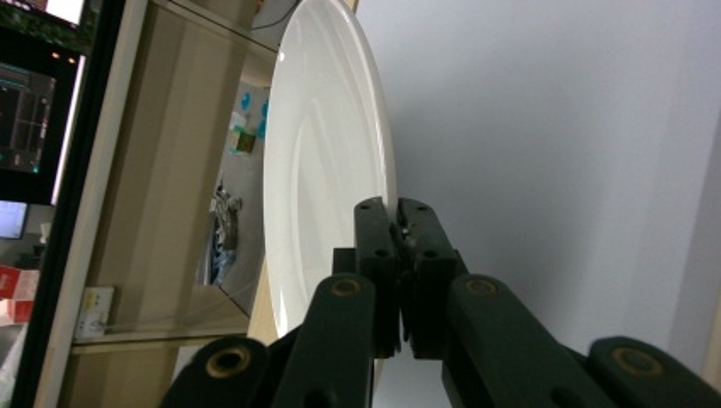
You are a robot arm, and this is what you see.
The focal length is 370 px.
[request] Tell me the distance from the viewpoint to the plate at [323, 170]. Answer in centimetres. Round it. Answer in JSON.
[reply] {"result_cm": 21}
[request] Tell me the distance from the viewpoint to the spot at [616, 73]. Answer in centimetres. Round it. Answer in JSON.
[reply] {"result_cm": 15}
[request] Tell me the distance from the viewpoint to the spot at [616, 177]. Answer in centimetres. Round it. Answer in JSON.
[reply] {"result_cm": 14}
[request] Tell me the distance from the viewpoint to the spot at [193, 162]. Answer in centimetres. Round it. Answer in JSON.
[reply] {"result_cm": 138}
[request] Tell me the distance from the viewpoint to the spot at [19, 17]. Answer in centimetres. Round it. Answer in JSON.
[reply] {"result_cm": 129}
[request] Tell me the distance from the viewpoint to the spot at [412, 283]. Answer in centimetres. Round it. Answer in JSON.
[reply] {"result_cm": 8}
